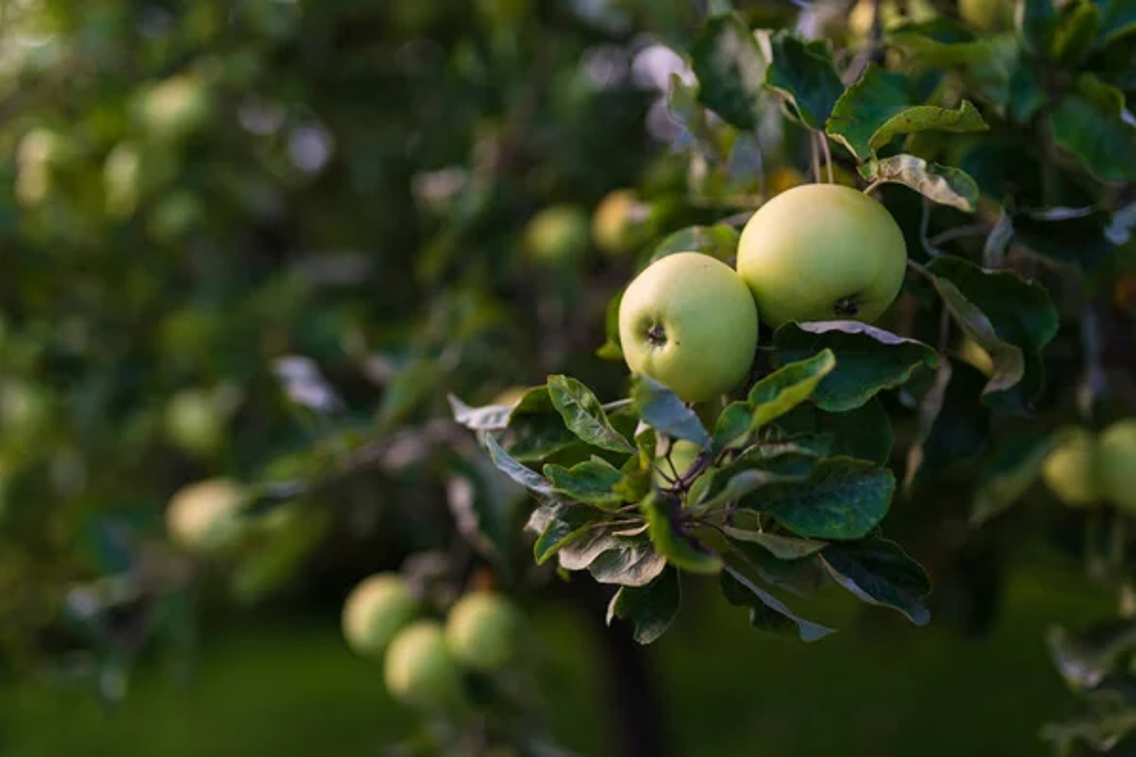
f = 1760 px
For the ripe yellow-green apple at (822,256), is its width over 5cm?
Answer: Yes
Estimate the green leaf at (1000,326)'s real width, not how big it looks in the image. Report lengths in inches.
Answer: 1.6in
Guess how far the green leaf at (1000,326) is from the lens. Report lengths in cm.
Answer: 81.4cm
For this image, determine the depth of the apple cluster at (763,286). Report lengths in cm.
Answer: 73.7cm
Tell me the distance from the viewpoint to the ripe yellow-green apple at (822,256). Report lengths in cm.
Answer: 72.2cm
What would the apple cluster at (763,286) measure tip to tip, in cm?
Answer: 12.4cm
